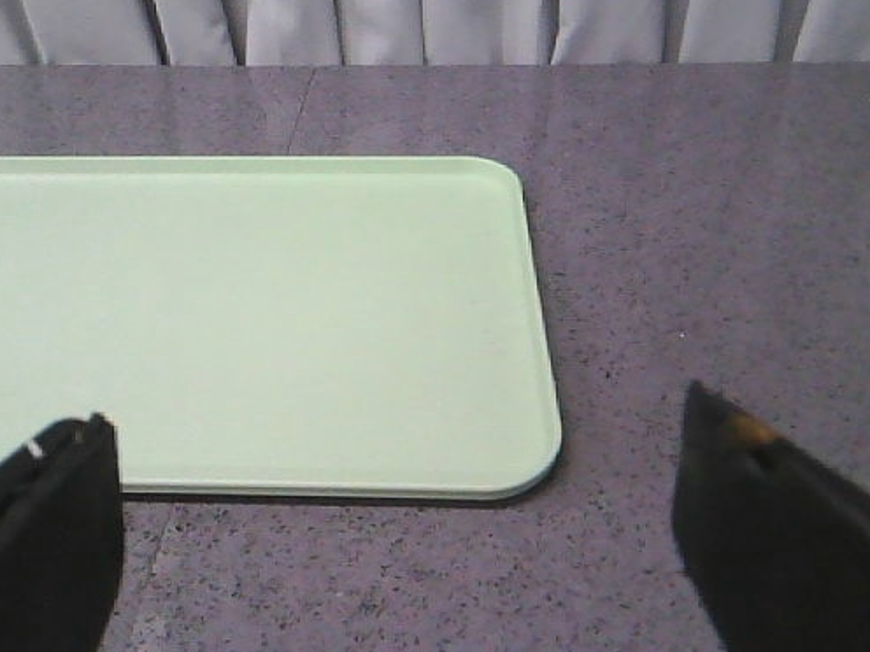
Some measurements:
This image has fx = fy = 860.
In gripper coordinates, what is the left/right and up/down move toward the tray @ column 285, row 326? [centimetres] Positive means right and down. (-5.1, 12.5)
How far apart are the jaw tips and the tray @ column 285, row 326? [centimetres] 32.5
